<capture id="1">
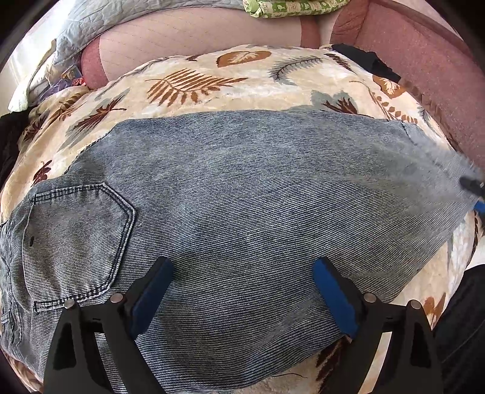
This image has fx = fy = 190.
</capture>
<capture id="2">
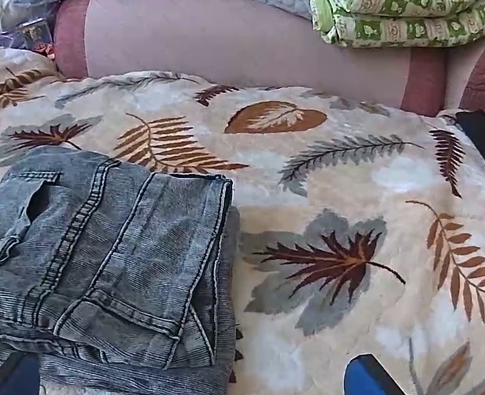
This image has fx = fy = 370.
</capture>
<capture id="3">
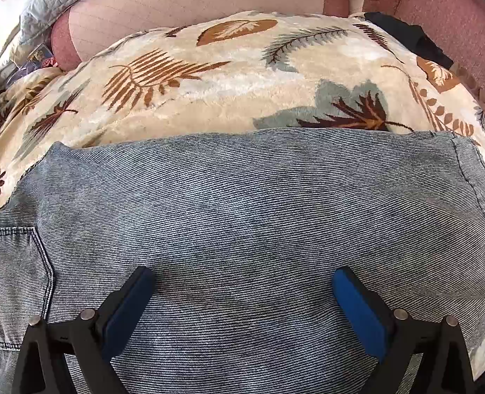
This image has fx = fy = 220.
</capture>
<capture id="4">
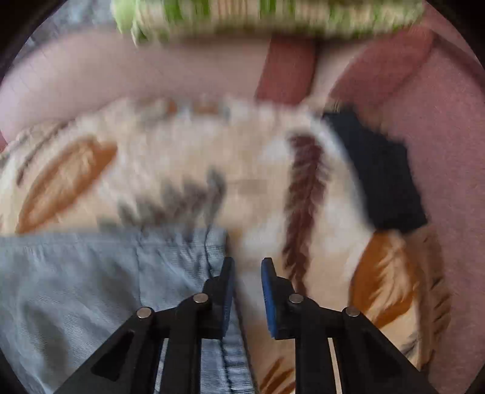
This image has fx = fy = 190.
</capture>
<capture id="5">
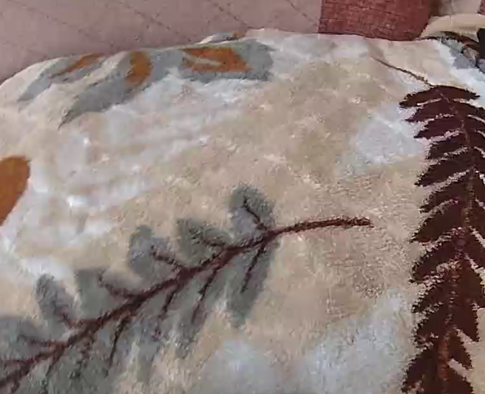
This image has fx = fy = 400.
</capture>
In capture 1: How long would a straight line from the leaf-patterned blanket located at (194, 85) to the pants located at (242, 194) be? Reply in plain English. The real-world distance between the leaf-patterned blanket located at (194, 85) and the pants located at (242, 194) is approximately 22.4 centimetres.
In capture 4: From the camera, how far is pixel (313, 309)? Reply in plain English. Relative to the camera, pixel (313, 309) sits at a depth of 6.8 centimetres.
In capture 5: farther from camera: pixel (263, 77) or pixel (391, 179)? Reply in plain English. Of pixel (263, 77) and pixel (391, 179), the one farther from the camera is pixel (263, 77).
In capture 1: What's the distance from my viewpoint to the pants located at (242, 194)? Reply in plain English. The pants located at (242, 194) appear at a camera distance of 12.2 centimetres.
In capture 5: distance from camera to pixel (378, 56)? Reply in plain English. Measured from the camera, pixel (378, 56) is 24.6 centimetres away.
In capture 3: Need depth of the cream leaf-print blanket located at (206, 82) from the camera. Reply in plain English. Seen from the camera, the cream leaf-print blanket located at (206, 82) lies at a depth of 18.7 centimetres.
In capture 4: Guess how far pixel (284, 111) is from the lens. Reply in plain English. The depth of pixel (284, 111) is 24.8 centimetres.
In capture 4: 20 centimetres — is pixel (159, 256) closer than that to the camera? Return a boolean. True
